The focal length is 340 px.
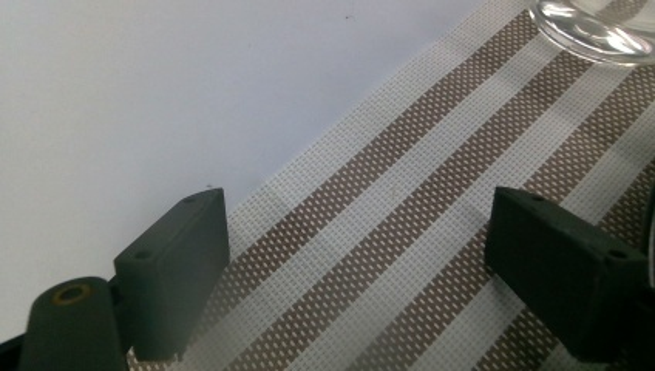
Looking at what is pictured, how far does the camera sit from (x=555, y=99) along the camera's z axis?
0.12 m

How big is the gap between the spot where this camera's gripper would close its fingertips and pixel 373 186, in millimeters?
9

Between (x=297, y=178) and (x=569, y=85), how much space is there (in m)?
0.10

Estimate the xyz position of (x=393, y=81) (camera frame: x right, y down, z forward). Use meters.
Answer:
(0.025, -0.040, 0.128)

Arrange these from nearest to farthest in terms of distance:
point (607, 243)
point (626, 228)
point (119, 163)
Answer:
point (607, 243) → point (626, 228) → point (119, 163)

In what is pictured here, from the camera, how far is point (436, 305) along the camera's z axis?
0.321 ft

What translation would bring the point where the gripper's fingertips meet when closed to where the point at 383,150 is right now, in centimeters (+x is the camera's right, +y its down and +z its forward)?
(1.1, -1.9, 0.6)

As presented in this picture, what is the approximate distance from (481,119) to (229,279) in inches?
3.99

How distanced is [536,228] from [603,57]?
0.321 feet

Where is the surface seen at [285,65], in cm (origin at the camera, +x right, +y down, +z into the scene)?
(-1.7, -4.8, 13.5)

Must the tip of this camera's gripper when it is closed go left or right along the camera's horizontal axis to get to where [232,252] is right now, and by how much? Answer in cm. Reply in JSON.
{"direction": "left", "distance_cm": 3.9}

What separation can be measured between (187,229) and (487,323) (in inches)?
3.32

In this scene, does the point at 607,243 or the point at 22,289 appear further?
the point at 22,289

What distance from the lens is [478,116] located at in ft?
0.39

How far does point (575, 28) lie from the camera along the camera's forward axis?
130 mm

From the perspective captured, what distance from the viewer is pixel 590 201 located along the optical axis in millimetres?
106

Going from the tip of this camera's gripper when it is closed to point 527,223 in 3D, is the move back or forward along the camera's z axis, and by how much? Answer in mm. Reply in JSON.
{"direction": "back", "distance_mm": 39}

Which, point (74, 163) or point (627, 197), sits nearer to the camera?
point (627, 197)

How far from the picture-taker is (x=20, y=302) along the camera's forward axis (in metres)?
0.11

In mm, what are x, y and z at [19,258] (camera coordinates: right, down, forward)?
(-104, 25, 113)

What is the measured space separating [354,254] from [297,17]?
0.10 metres

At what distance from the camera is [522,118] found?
11.9 centimetres

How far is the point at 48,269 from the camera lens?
0.11 meters

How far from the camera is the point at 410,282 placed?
0.10 m

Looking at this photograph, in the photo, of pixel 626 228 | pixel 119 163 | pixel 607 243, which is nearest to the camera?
pixel 607 243

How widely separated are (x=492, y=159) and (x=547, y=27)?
0.07 m

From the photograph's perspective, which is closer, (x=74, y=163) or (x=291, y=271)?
(x=291, y=271)
